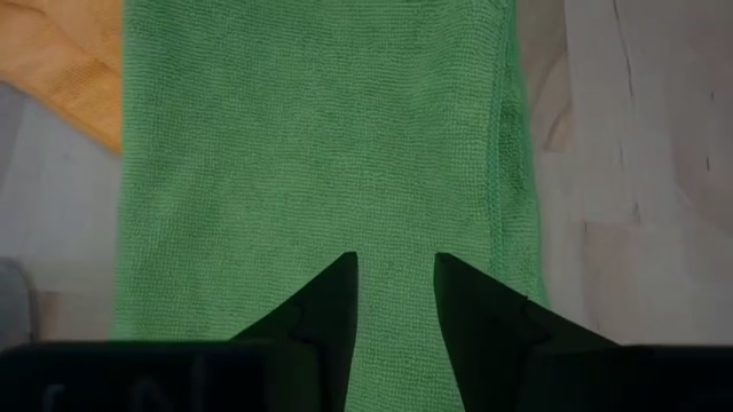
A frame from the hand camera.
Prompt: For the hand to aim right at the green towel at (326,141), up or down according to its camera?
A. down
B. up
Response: B. up

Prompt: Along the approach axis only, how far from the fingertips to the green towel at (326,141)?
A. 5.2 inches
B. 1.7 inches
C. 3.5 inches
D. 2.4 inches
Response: C. 3.5 inches

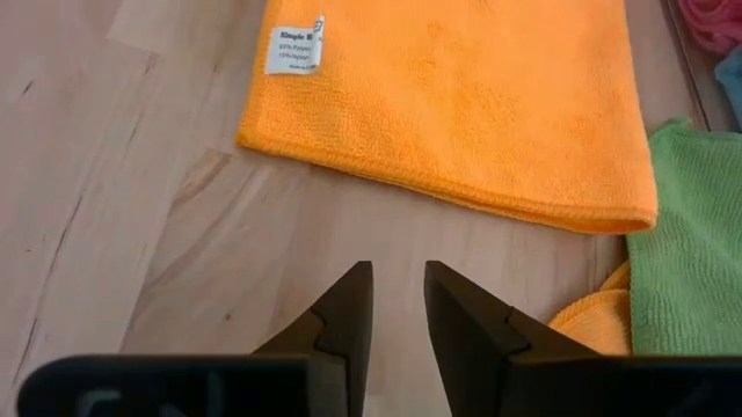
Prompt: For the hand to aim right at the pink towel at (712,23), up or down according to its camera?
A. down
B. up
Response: B. up

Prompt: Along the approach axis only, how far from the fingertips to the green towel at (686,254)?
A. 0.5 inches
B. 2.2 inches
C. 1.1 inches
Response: B. 2.2 inches

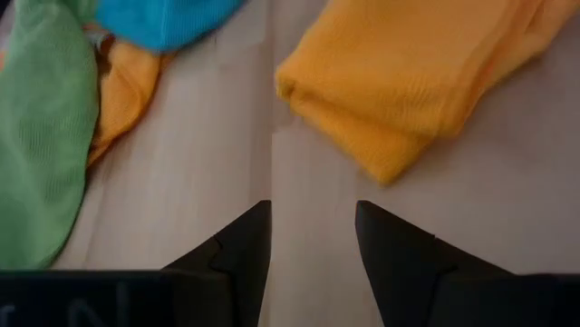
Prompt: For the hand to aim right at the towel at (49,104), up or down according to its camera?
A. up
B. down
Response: A. up

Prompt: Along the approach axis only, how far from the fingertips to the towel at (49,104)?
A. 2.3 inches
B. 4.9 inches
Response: B. 4.9 inches

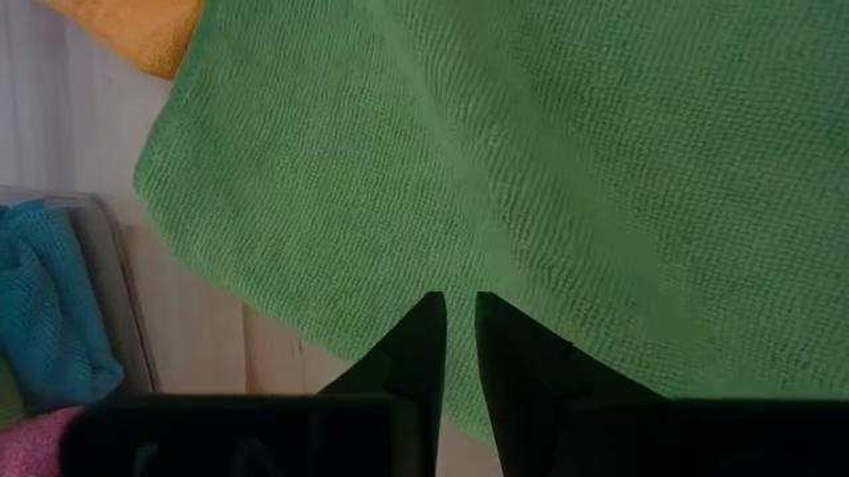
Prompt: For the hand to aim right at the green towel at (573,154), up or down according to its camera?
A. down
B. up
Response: B. up

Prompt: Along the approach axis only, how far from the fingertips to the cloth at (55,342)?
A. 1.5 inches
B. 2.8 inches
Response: B. 2.8 inches

